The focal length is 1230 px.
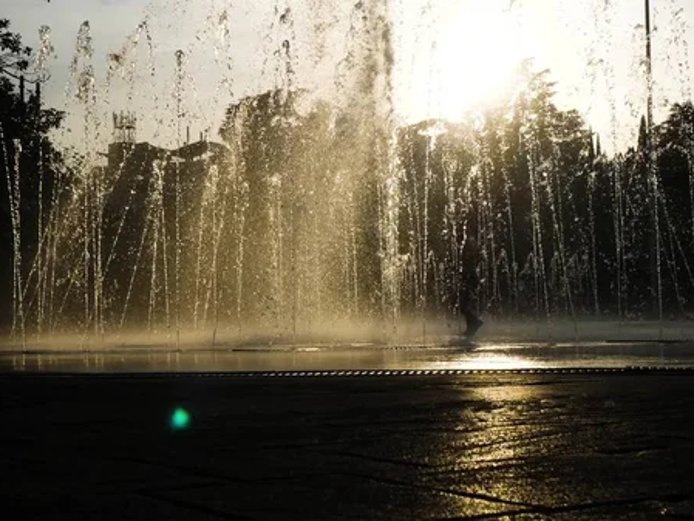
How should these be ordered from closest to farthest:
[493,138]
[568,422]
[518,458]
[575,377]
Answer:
[518,458]
[568,422]
[575,377]
[493,138]

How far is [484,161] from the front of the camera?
6127cm

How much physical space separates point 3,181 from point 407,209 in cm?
1806

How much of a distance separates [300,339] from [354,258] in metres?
13.0

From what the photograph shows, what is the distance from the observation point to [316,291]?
119 feet

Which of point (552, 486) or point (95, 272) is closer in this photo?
point (552, 486)

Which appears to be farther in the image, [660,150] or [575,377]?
[660,150]

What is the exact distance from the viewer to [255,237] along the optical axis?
40678mm

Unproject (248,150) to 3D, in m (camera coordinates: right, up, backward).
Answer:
(-4.03, 4.47, -49.96)

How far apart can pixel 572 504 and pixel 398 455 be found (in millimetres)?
1710

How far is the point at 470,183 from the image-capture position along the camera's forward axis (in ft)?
167

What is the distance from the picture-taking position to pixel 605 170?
5879cm

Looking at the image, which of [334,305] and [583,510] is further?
[334,305]

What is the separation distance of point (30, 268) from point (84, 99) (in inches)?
463

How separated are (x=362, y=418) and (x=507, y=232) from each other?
47.3 m

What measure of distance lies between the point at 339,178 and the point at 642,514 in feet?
108

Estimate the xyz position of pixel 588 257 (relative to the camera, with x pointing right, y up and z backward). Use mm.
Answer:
(10688, 137, -54409)

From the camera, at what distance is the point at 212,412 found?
365 inches

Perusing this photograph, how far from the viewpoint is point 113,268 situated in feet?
144

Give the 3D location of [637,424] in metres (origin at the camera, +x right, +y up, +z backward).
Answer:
(1.90, -1.07, -8.02)

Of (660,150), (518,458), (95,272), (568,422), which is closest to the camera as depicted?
(518,458)

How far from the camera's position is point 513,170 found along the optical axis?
202 feet

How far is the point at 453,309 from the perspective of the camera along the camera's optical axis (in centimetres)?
3148
